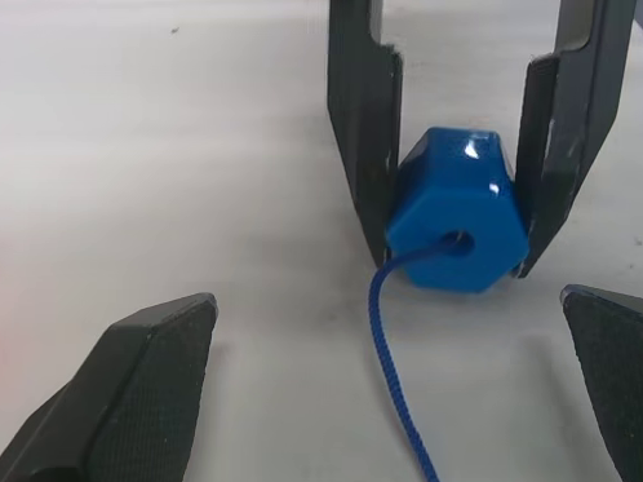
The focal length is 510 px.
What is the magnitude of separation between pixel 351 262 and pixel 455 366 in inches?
1.38

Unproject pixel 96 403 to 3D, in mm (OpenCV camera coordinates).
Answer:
(-27, 20, 62)

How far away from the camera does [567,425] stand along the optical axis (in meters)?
0.096

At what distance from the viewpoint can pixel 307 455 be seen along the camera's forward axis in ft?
0.318

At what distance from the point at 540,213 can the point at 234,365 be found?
0.071m

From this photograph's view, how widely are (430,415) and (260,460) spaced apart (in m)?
0.034

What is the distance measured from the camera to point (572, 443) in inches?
3.69

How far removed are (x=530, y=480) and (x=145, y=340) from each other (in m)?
0.072

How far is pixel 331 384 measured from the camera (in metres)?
0.106

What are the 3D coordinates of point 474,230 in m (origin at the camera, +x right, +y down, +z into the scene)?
(0.032, -0.002, 0.106)

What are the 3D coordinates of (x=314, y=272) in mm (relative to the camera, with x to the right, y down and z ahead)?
(-2, 8, 124)

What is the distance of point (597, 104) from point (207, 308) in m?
0.082

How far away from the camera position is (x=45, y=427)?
60mm

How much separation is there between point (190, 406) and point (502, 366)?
0.064 m

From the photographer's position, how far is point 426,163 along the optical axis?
10.8 centimetres

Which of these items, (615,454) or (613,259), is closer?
(615,454)

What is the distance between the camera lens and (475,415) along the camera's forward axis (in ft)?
0.326

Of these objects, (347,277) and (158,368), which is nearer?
(158,368)

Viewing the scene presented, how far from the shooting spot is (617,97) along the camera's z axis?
94mm

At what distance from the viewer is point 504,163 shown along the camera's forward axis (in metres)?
0.108
